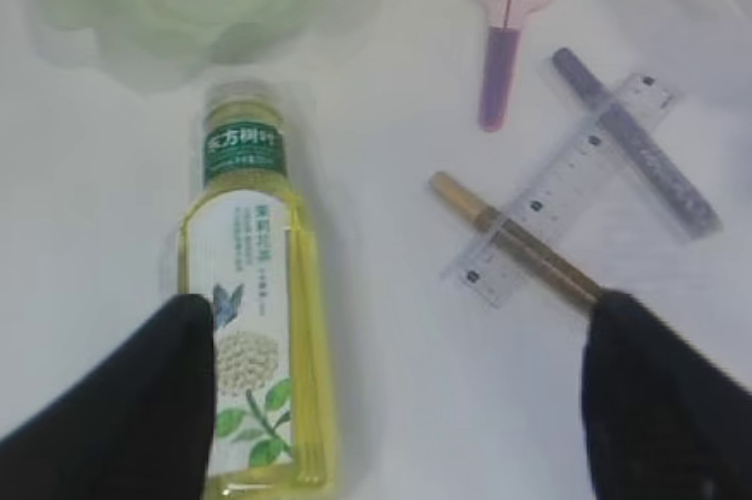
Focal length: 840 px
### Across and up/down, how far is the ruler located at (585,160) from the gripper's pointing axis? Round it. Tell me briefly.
It's 10 cm right and 10 cm down.

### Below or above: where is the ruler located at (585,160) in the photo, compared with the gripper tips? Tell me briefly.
The ruler located at (585,160) appears above the gripper tips in the photo.

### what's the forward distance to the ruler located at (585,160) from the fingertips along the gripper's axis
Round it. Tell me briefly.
30 cm.

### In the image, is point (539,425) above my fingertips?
No.

